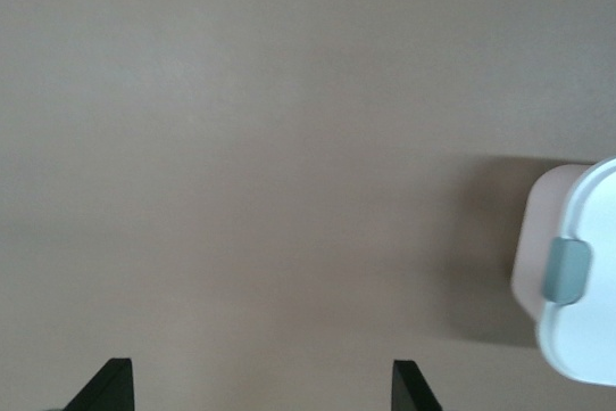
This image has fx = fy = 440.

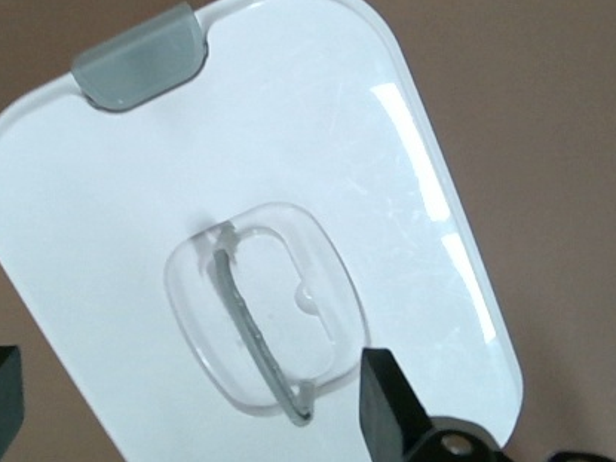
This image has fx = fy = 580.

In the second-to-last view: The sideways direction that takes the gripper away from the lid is left.
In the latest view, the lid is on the left.
